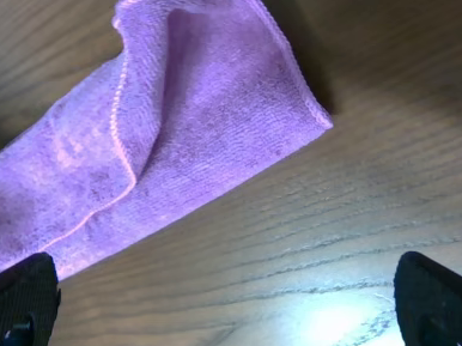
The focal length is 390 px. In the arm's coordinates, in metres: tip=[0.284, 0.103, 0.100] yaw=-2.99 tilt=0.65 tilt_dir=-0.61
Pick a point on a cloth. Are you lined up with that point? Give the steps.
Cloth: at (193, 109)
Spot straight below the gripper: (329, 214)
Gap right in the picture: about -0.067 m
Gap up in the picture: about 0.053 m
Picture right, in the arm's axes = (cos(yaw), sin(yaw)) = (cos(-2.99), sin(-2.99)) = (-0.989, -0.151)
Picture up, in the arm's axes = (-sin(yaw), cos(yaw)) = (0.151, -0.989)
Move = gap right * picture right + gap up * picture up = -0.067 * (-0.989, -0.151) + 0.053 * (0.151, -0.989) = (0.074, -0.042) m
Goal = tip + move = (0.284, 0.103) + (0.074, -0.042) = (0.358, 0.061) m
Length of the move = sqrt(0.074^2 + (-0.042)^2) = 0.085 m
Lined up (within 0.02 m)? 0.085 >= 0.02, so no
